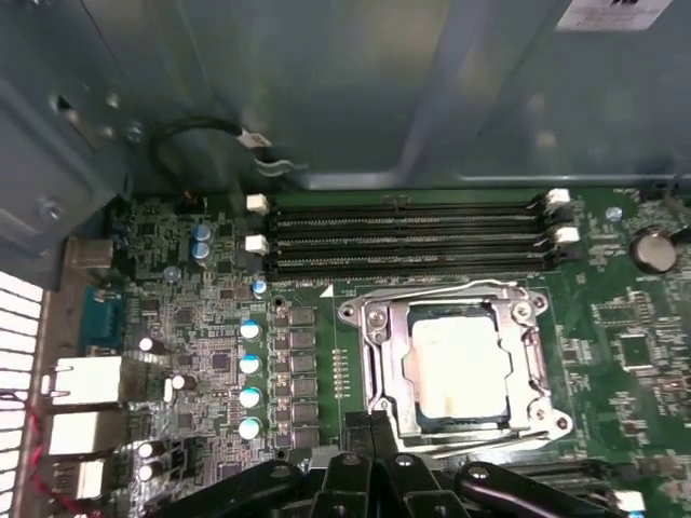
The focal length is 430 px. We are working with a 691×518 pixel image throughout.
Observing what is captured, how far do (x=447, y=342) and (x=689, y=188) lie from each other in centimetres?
17.4

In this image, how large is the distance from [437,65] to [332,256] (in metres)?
0.10

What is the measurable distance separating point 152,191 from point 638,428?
0.834 ft

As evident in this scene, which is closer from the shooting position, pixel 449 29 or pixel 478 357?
pixel 449 29

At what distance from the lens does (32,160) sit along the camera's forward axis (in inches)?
4.82

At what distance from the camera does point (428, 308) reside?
200mm

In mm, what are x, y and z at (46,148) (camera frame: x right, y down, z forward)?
(-87, -34, 125)

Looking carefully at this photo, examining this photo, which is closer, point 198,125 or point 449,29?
point 449,29

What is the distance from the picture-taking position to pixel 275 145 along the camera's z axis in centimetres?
18.5

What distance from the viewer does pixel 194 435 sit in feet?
0.59

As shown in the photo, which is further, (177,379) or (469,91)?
(177,379)

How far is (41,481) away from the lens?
149 millimetres

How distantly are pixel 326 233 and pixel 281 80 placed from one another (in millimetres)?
80

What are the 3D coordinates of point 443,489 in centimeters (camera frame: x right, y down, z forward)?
(2.4, 5.3, 10.0)

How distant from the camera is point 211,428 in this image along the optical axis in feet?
0.60

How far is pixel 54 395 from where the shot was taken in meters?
0.15

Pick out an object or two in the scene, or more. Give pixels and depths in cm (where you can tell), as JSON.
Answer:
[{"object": "cpu cover", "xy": [378, 340], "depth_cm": 19.5}, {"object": "loose black cable", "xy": [200, 123]}, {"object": "green motherboard", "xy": [217, 325], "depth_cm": 19.5}, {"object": "case", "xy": [325, 97], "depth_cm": 15.8}]

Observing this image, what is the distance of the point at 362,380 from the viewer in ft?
0.63
